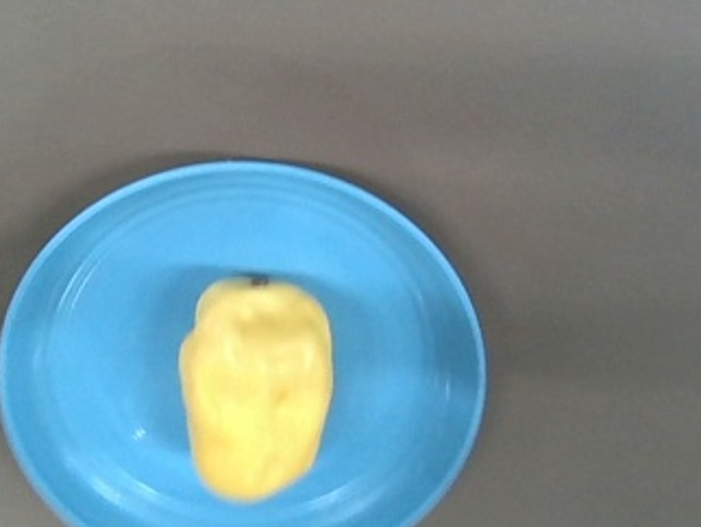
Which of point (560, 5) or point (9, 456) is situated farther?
point (9, 456)

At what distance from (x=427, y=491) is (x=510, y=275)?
10.2 centimetres

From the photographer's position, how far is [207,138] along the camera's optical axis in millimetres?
321

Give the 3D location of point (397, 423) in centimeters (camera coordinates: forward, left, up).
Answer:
(36.4, -2.0, -6.9)

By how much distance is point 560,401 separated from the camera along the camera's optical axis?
14.95 inches

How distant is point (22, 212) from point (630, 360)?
0.866ft

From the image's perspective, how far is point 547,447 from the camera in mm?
388

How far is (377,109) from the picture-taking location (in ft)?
1.062

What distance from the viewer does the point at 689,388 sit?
0.384 m

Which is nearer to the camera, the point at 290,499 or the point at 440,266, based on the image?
the point at 440,266

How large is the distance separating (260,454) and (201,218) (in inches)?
3.64

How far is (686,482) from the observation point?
0.403 meters

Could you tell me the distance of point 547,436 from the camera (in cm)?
38.6

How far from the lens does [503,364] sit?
370 millimetres

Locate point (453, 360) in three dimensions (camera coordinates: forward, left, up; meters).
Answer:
(0.349, -0.042, -0.040)

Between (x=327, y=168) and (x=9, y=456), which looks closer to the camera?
(x=327, y=168)

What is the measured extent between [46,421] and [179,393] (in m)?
0.056
